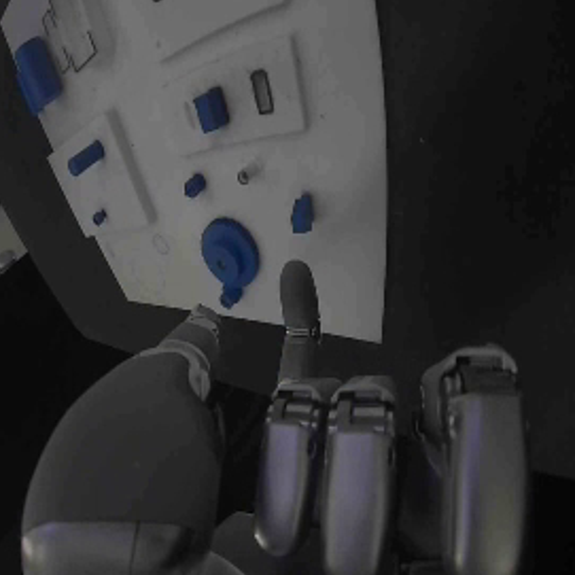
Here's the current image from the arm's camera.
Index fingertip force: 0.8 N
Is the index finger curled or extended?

It's extended, pointing out over the edge of the white surface.

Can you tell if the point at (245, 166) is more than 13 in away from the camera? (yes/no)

no

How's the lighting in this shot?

It's dim, with the edges of the scene falling into near-black.

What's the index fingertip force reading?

0.8 N

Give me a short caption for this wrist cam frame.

A robotic hand reaches toward blue parts laid out on a white surface.

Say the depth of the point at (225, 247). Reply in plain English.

About 10.2 in.

